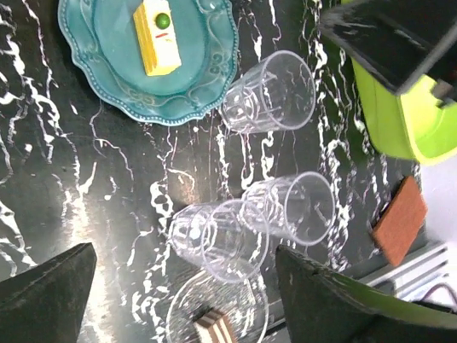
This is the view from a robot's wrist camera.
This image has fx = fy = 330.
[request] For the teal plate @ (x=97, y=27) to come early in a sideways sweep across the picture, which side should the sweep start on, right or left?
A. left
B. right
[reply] A. left
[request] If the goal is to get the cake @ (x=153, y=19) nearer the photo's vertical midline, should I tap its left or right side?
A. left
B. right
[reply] A. left
